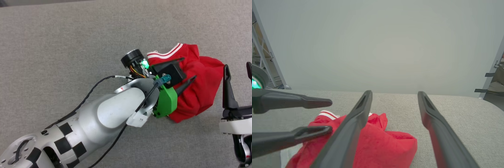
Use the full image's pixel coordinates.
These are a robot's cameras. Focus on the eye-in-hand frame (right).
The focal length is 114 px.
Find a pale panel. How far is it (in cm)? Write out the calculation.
Position in the image: (382, 46)
Opposite edges: (272, 48), (498, 48)
Apparent span = 498 − 272 = 226 px
Physical span ≈ 116.6 cm
Depth = focal length × physical span / apparent span = 114 × 116.6 / 226 = 58.8 cm
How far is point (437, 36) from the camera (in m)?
0.507
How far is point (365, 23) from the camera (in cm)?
51.0
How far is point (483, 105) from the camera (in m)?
0.369
